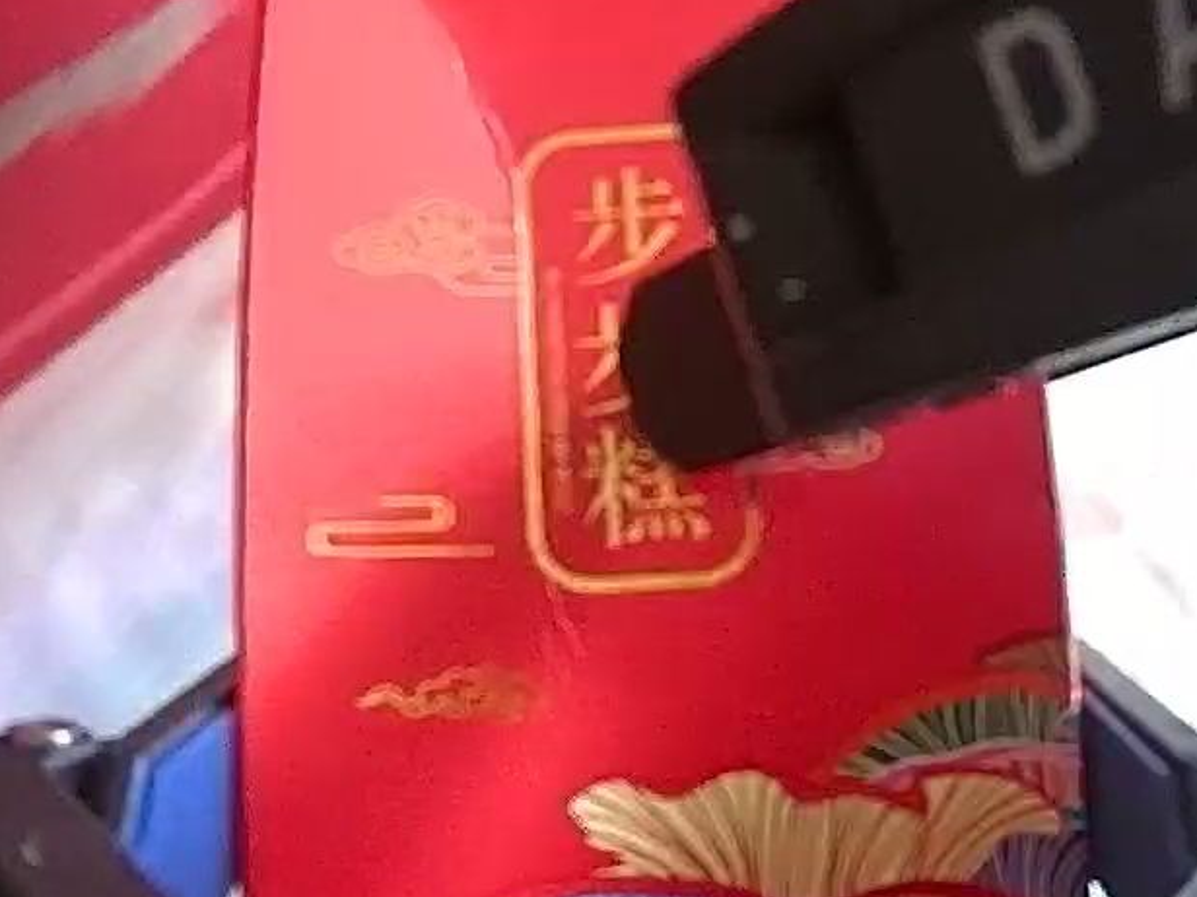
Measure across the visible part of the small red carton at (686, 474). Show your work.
Real size ≈ 7.4 cm
Edges: (243, 482), (1052, 469)
Size in the image = √((1052 - 243)² + (482 - 469)²) = 809 px
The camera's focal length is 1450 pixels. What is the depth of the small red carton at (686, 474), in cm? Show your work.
Depth = focal length × real size / size in the image = 1450 × 7.4 / 809 = 13.3 cm
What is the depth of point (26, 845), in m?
0.078
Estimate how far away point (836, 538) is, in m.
0.127
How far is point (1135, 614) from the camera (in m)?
0.227
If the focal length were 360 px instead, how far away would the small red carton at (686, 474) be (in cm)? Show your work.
Depth = focal length × real size / size in the image = 360 × 7.4 / 809 = 3.3 cm
